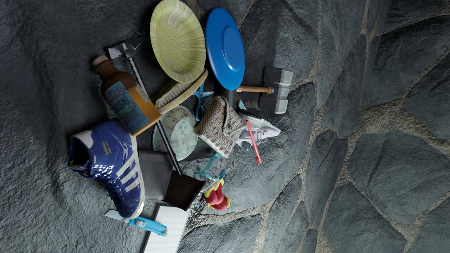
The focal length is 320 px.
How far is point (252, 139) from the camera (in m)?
1.061
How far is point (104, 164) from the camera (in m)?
0.587
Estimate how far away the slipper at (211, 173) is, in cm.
96.8
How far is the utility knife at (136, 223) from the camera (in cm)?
79.4
